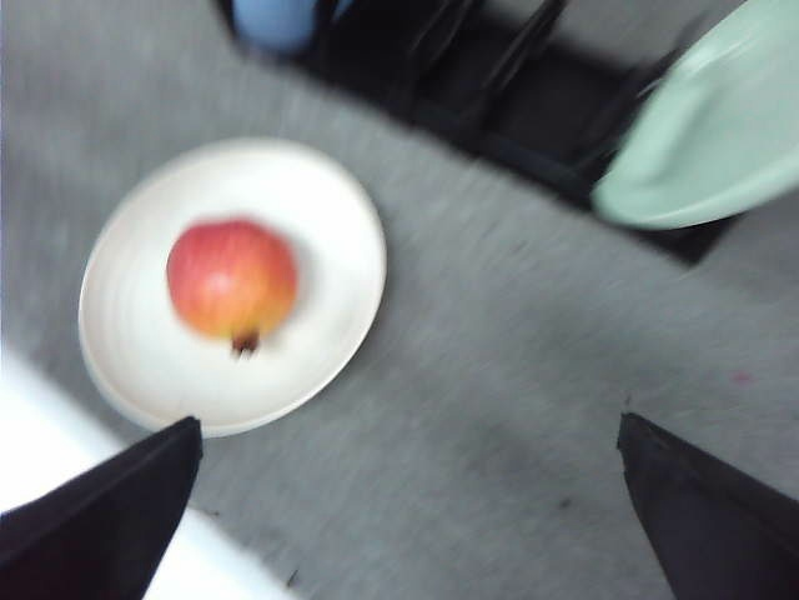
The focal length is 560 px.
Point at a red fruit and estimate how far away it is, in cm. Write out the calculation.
Location: (231, 271)
Opposite edges: (172, 248), (290, 309)
Apparent size = √((290 − 172)² + (309 − 248)²) = 133 px
Physical size ≈ 7.6 cm
Distance from the camera = focal length × physical size / apparent size = 560 × 7.6 / 133 = 32.0 cm
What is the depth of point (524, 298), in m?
0.374
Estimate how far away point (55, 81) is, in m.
0.475
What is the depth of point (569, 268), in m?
0.379
